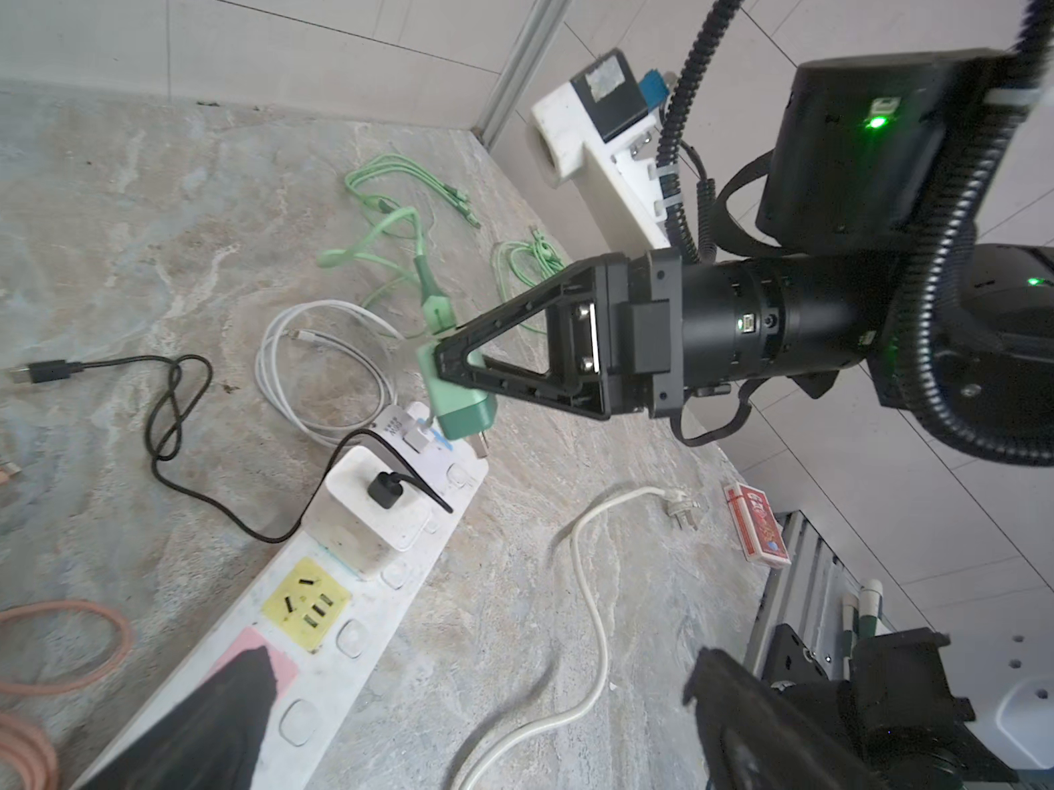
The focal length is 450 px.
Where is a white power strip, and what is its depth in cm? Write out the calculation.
Location: (309, 601)
Opposite edges: (244, 591), (362, 687)
Apparent span = √((362 − 244)² + (687 − 591)²) = 152 px
Physical span ≈ 7.8 cm
Distance from the camera = focal length × physical span / apparent span = 450 × 7.8 / 152 = 23.1 cm
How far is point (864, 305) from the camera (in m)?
0.201
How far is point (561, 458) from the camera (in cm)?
44.8
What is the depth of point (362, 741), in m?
0.252
